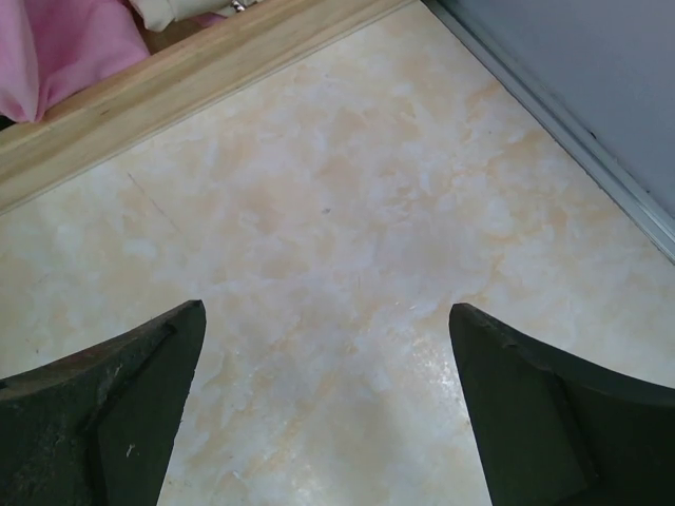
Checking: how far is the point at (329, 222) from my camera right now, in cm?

29.2 cm.

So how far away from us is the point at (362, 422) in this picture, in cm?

25.6 cm.

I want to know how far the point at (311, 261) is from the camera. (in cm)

28.5 cm.

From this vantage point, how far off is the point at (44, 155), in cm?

27.9 cm.

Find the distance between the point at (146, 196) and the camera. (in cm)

30.3 cm.

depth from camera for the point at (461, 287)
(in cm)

27.6 cm.

